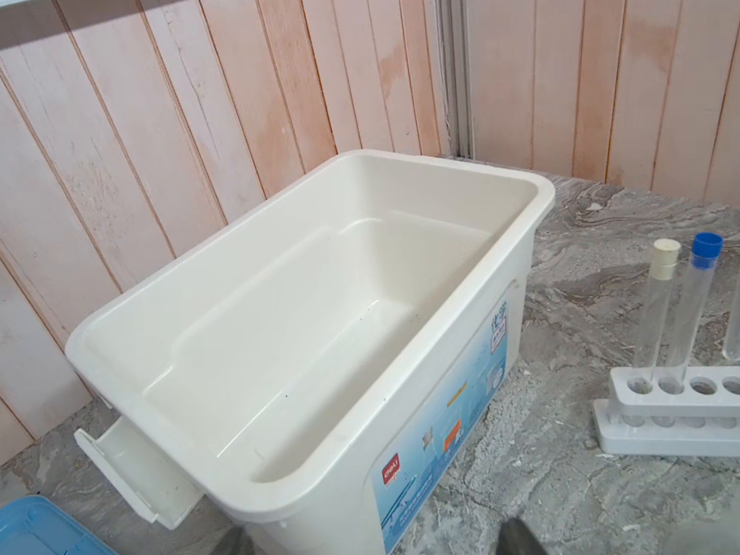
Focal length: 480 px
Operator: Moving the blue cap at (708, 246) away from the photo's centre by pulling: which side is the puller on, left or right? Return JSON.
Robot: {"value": "right"}
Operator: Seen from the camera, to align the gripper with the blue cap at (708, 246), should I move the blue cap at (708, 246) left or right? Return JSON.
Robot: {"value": "left"}
